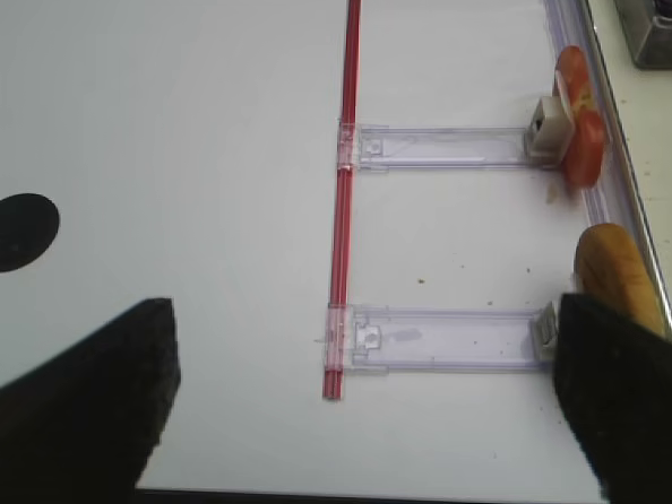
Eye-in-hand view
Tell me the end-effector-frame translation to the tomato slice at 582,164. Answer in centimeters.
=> right: 13.0, then down: 2.6, then forward: 21.1
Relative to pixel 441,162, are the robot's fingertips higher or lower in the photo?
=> lower
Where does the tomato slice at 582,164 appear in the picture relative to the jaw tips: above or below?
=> above
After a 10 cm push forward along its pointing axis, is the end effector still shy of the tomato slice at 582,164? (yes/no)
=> yes
